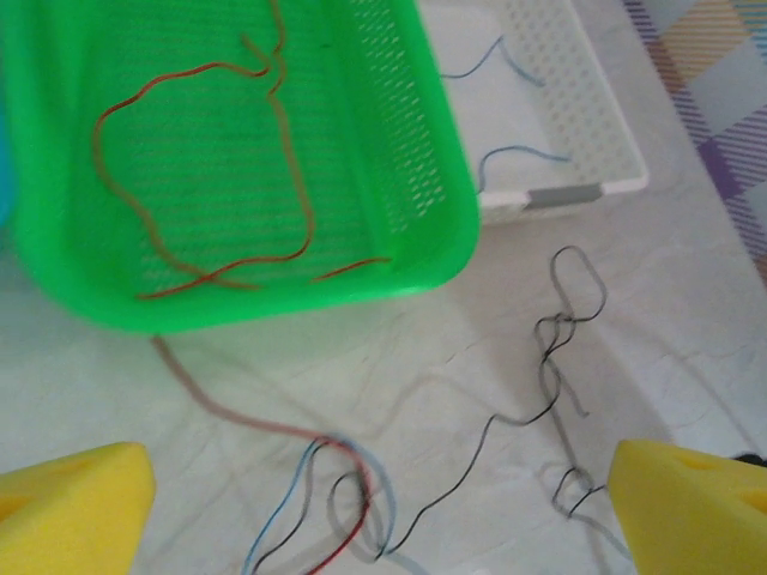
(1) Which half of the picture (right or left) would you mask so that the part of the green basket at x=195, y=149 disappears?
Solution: Left.
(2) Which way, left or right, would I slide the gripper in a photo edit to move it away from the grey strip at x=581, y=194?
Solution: Left.
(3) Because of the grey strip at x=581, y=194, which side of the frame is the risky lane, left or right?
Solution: Right.
